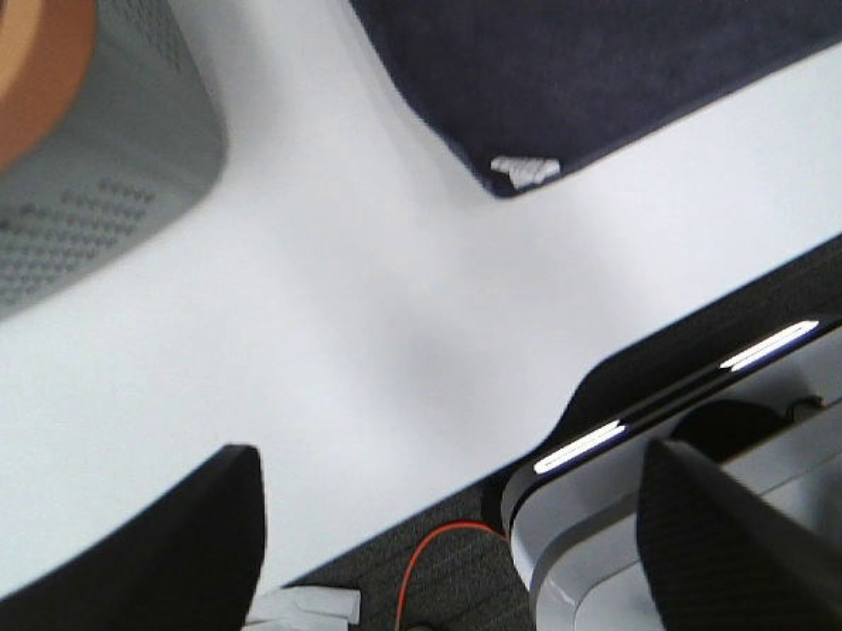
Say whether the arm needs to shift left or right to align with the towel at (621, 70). right
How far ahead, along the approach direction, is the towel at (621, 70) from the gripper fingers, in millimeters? 285
